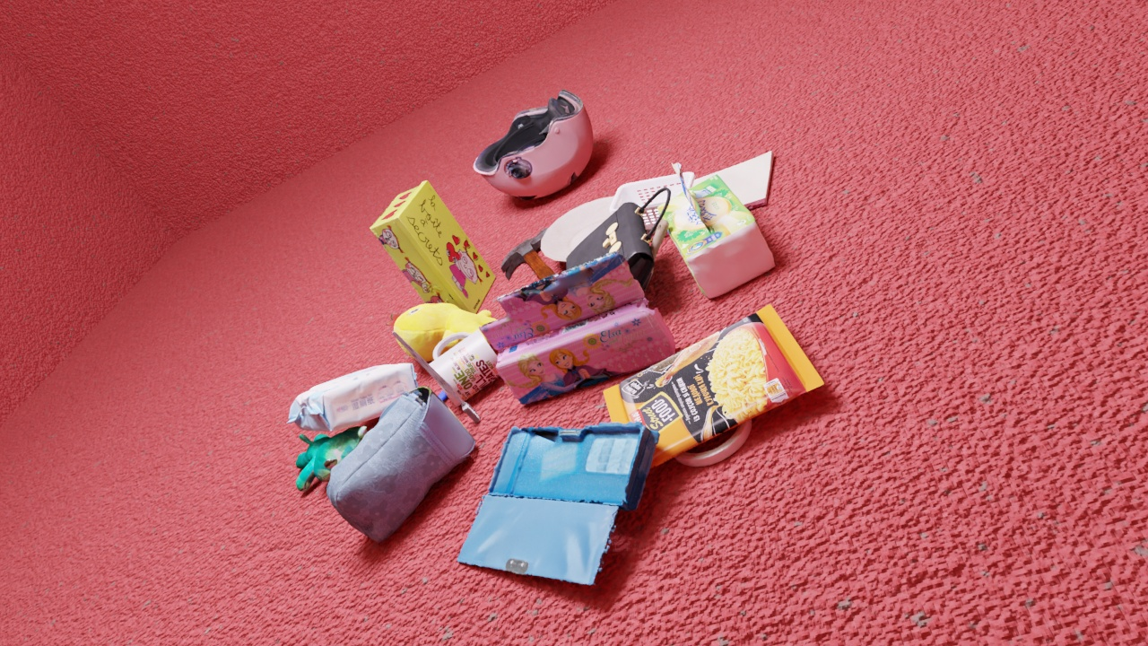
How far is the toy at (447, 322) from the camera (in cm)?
131.6
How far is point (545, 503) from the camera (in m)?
0.869
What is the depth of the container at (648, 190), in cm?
129.0
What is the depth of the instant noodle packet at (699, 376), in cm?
89.8
